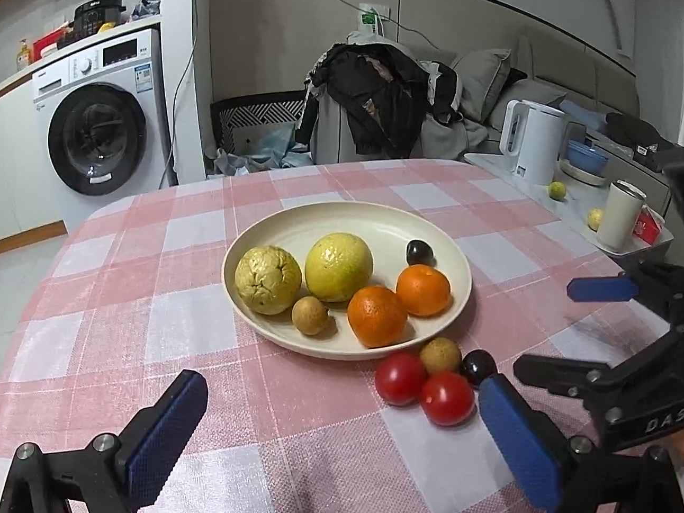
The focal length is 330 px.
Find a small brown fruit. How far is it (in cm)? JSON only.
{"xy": [310, 315], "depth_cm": 20.8}
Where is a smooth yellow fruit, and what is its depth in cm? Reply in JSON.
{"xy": [338, 266], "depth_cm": 21.8}
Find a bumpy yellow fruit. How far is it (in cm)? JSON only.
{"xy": [268, 279], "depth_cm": 20.8}
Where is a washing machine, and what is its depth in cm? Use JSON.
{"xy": [97, 127], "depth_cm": 103.9}
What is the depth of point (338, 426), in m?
0.17
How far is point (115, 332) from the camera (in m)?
0.21
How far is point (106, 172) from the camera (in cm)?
100.3
